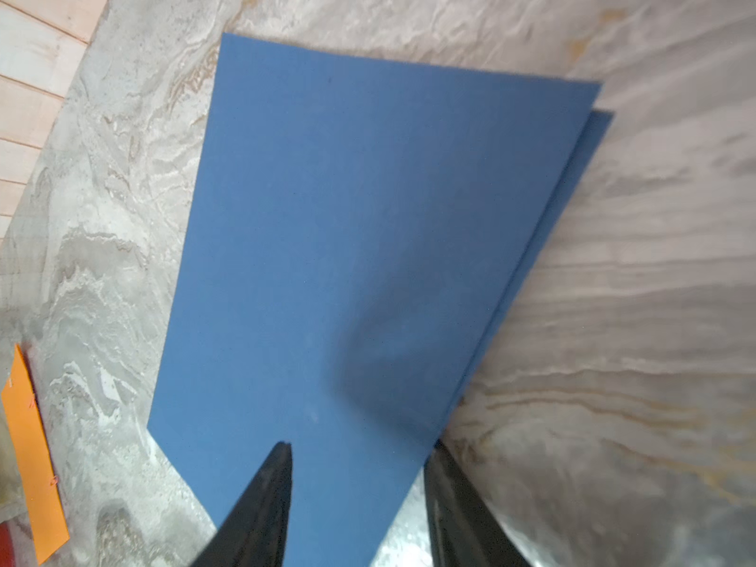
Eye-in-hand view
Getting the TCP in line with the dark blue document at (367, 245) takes 1 mm right and 50 mm up.
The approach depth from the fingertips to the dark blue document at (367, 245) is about 36 mm.
